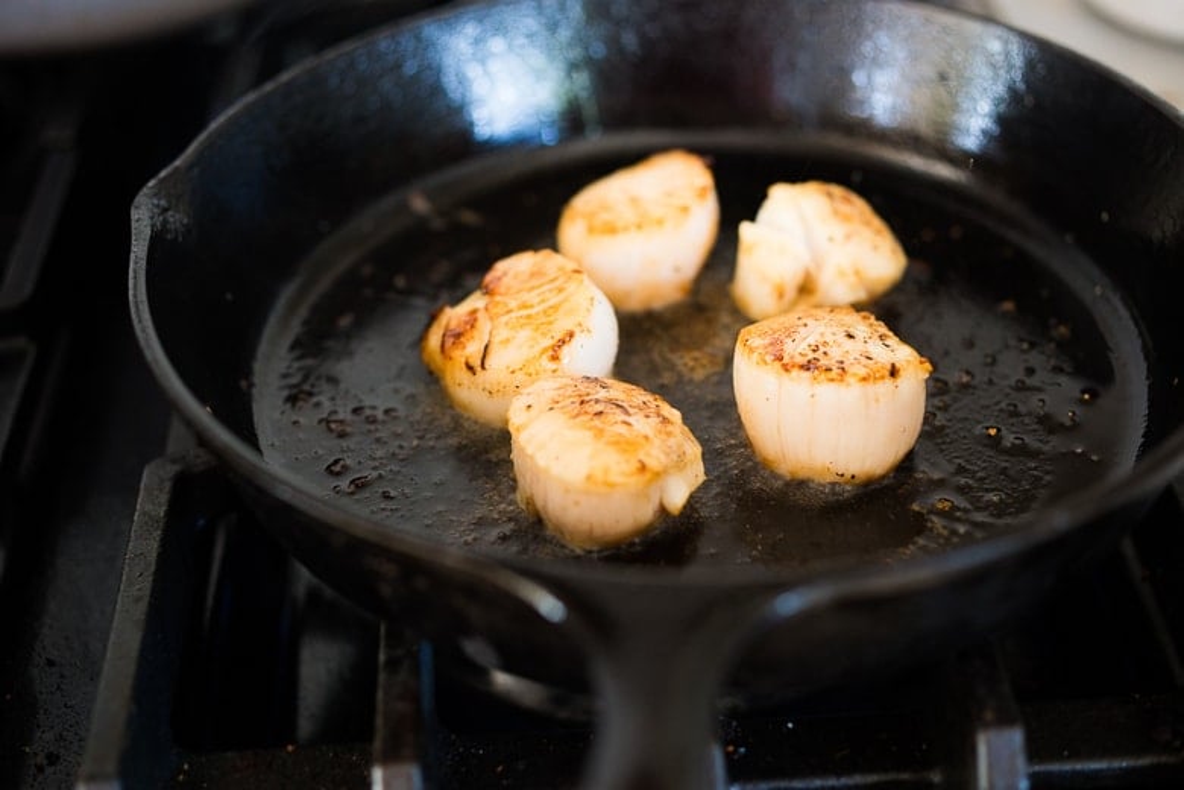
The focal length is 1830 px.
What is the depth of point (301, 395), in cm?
47.1
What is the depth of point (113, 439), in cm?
50.5
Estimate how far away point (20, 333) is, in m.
0.50
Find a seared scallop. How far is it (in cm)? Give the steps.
Position in the image: (829, 394)
Opposite edges: (733, 360), (920, 426)
Apparent span = √((920 - 733)² + (426 - 360)²) = 198 px
Real span ≈ 4.6 cm
Depth = focal length × real span / apparent span = 1830 × 4.6 / 198 = 42.5 cm
